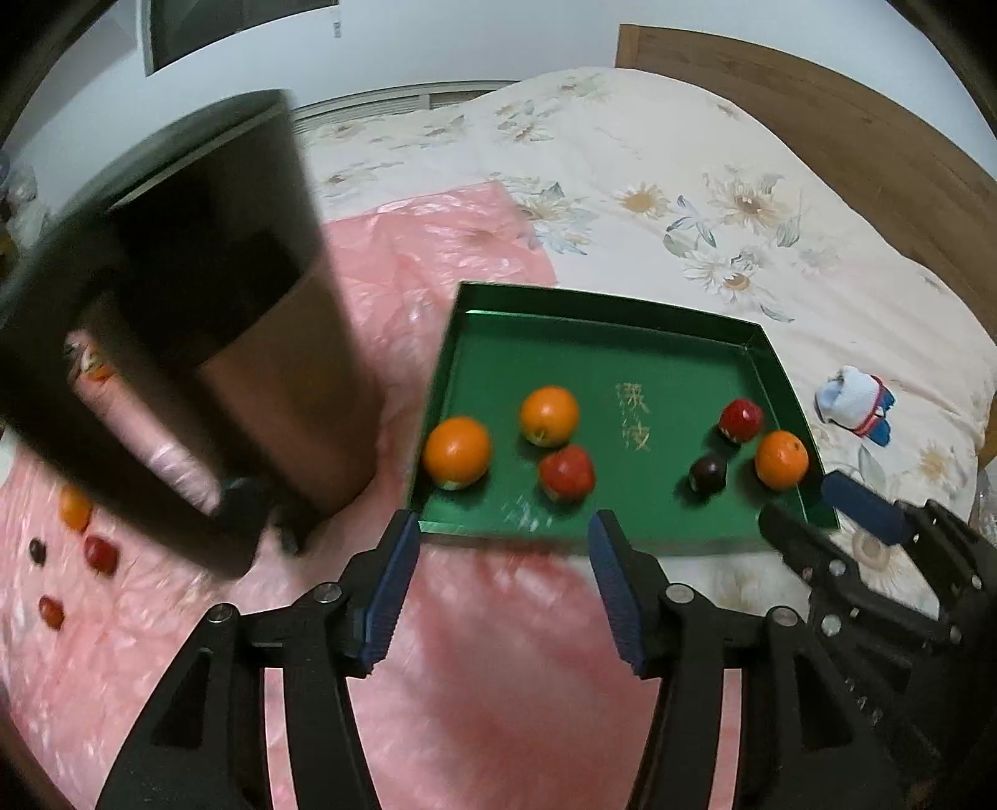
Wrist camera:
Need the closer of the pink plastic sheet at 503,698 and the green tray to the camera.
I'd say the pink plastic sheet.
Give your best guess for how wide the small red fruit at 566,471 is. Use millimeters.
32 millimetres or so.
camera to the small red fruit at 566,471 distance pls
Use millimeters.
Close to 215 millimetres.
